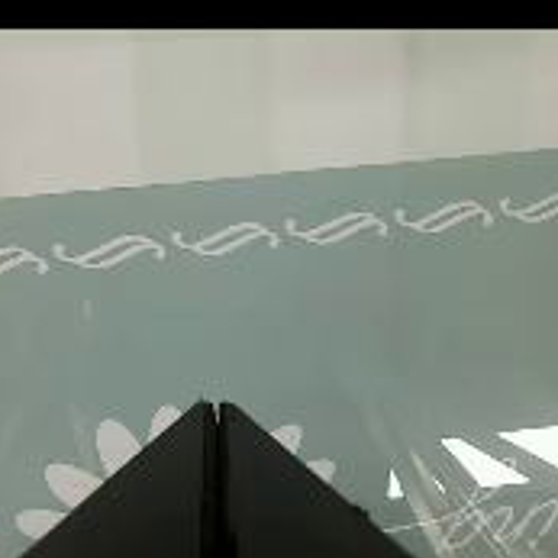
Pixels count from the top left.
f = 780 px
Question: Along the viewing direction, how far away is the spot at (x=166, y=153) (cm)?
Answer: Its depth is about 22.4 cm.

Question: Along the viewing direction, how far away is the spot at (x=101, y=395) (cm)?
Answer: Depth: 24.1 cm.

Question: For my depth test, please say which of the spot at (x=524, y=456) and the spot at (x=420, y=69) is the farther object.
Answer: The spot at (x=524, y=456) is the more distant one.

